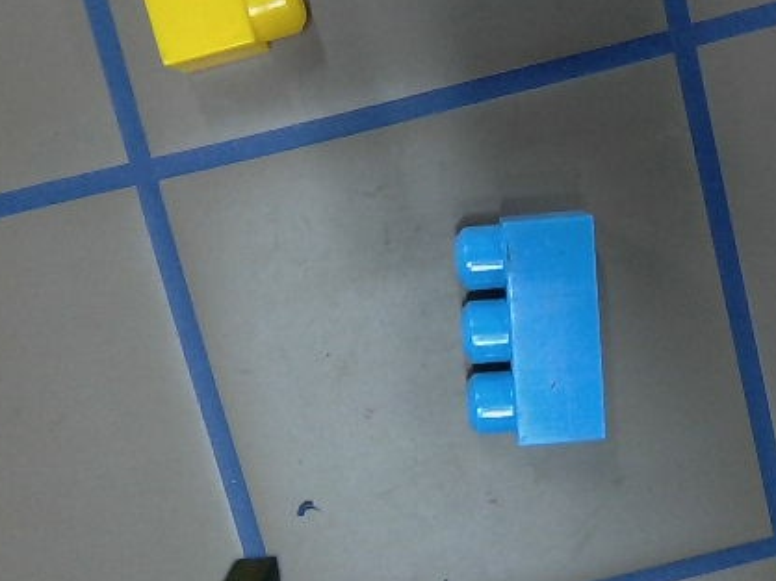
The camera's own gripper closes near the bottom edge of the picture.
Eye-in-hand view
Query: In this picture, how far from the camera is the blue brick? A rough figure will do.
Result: That's 36 cm.
